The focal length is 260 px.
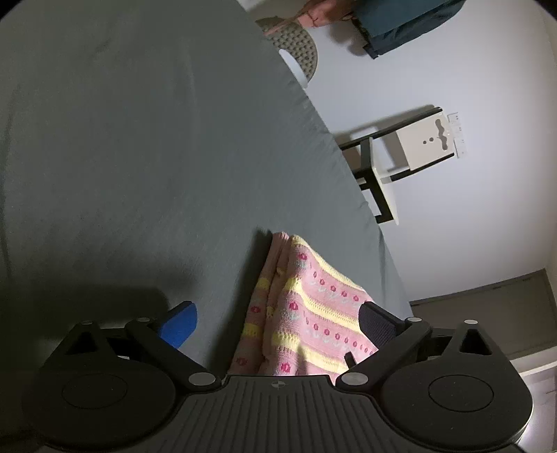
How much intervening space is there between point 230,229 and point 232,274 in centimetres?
3.6

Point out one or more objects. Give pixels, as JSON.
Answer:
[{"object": "folded pink-and-yellow knit garment", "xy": [306, 314]}]

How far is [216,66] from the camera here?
0.23 metres

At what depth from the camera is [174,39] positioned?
0.604 ft

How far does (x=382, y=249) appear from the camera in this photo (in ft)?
2.12

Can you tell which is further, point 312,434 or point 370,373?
point 370,373

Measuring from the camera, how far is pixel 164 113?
16.9 cm

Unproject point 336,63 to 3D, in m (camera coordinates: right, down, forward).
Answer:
(0.344, -1.021, 1.225)

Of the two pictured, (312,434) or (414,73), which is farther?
(414,73)

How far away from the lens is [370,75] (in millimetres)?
1215

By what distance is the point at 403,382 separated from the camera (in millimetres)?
54

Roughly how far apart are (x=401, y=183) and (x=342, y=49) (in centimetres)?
98.4

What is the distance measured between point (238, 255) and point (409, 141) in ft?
5.12

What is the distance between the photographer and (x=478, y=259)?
187.6 cm

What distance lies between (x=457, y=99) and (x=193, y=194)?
1.69 metres

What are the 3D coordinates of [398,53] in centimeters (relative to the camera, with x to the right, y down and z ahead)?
(67.3, -104.0, 105.4)

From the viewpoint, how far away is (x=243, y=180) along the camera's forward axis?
234mm
